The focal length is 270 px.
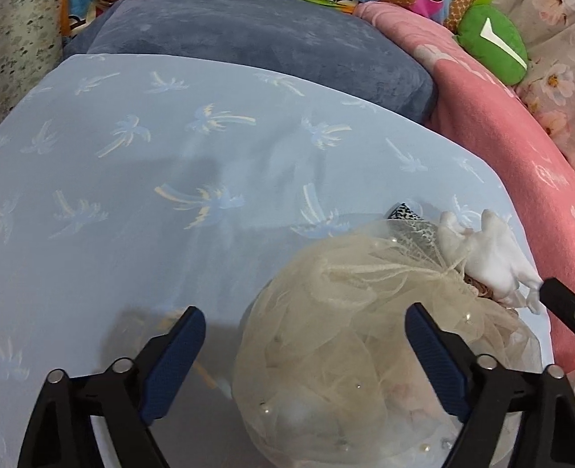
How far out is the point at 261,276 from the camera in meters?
0.154

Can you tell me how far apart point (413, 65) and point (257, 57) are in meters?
0.378

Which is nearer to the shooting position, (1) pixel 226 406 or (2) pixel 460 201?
(1) pixel 226 406

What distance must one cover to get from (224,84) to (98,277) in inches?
8.25

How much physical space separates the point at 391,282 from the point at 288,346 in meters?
0.062

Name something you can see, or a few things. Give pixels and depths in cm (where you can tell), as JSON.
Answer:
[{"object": "cream tulle mesh bag", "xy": [345, 363]}, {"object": "leopard-print scrap", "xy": [411, 225], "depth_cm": 18.4}, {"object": "light blue table", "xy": [122, 216], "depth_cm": 14.8}, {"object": "crumpled white cloth", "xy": [491, 256], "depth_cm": 14.9}]

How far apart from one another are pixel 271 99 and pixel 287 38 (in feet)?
0.773

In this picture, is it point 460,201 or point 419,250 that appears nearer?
point 419,250

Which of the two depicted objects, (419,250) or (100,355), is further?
(419,250)

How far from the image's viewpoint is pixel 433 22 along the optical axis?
0.661 m

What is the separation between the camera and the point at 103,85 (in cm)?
20.4

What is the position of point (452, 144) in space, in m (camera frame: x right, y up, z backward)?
(0.226, 0.125, -0.314)

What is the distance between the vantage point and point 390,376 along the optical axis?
0.109 metres

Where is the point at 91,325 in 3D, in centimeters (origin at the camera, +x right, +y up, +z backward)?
(-10.6, -4.8, -11.3)

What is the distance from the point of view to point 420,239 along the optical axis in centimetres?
17.4

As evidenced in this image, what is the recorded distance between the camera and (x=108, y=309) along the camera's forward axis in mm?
120

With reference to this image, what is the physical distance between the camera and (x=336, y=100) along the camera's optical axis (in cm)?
27.0

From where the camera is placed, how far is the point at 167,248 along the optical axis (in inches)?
5.75
